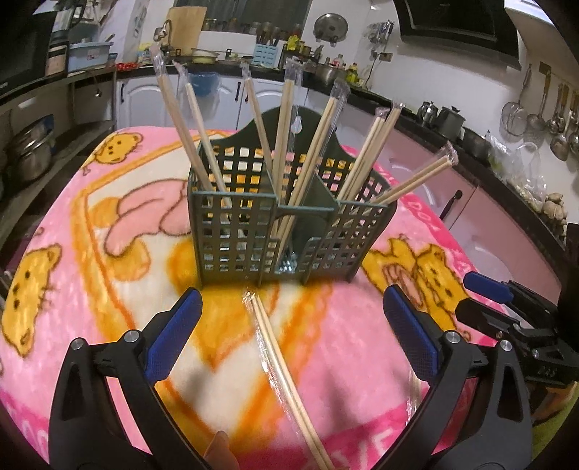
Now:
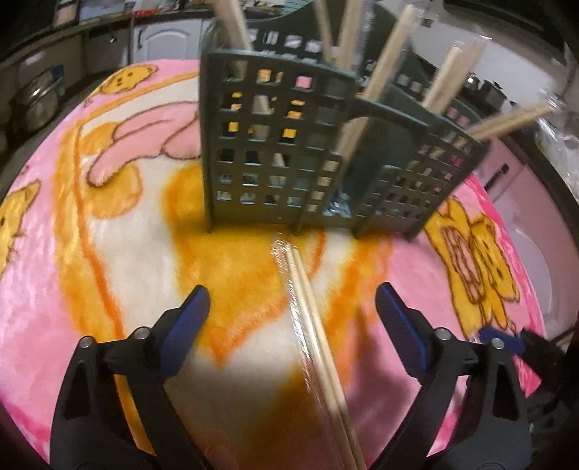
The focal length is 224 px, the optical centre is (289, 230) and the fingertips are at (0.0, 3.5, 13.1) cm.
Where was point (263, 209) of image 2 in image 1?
[235, 273]
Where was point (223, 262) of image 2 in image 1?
[212, 308]
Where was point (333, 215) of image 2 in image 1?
[282, 273]
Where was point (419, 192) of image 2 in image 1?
[343, 249]
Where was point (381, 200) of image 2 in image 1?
[313, 259]
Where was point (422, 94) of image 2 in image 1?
[348, 169]
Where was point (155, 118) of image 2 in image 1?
[149, 196]
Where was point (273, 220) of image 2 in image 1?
[242, 279]
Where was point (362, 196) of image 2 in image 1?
[300, 258]
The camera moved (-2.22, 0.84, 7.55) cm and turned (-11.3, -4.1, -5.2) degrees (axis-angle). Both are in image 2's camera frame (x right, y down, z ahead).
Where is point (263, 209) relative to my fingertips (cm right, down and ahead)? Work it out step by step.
In image 1: (235, 273)
Lens distortion: too large to triangulate
Depth by eye ≈ 13.7 cm
Right of the camera = (x - centre x) × depth / focal length = (263 - 289) × 13.7 / 224 = -1.6 cm
Down from the camera = (y - centre y) × depth / focal length = (209 - 230) × 13.7 / 224 = -1.3 cm
Offset = (right, down, depth) - fingertips = (-1.6, -1.3, 13.7) - (0.0, 3.5, 13.1) = (-1.6, -4.8, 0.6) cm
Is that point where the fingertips would close? no
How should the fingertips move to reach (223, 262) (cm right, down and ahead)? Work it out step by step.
In image 1: (212, 308)
Lens distortion: small
Corrected for the turn = (212, 308) rotated by (11.3, 4.1, 5.2) degrees = (228, 254)
Parallax in y = 254 - 262 = -8 px, too small to triangulate
Depth by eye ≈ 12.8 cm
Right of the camera = (x - centre x) × depth / focal length = (223 - 289) × 12.8 / 224 = -3.8 cm
Down from the camera = (y - centre y) × depth / focal length = (262 - 230) × 12.8 / 224 = 1.8 cm
Offset = (right, down, depth) - fingertips = (-3.8, 1.8, 12.8) - (0.0, 3.5, 13.1) = (-3.8, -1.7, -0.3) cm
Is that point where the fingertips would close? maybe
